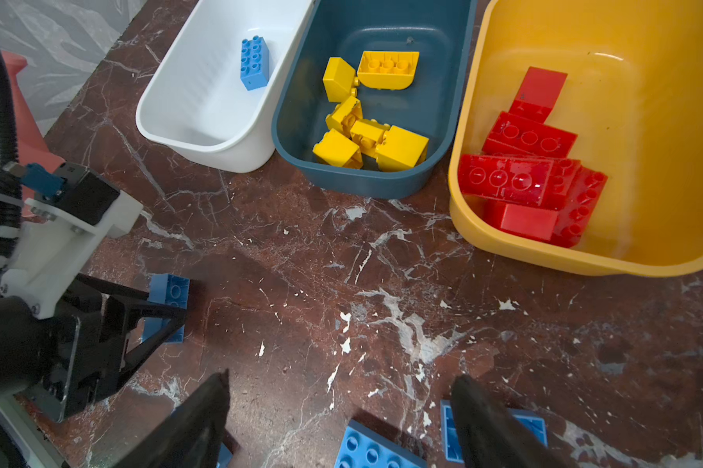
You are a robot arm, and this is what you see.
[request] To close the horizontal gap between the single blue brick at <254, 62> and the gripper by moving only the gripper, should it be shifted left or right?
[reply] left
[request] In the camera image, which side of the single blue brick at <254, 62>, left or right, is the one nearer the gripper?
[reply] right
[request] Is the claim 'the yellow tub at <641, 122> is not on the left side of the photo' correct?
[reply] yes
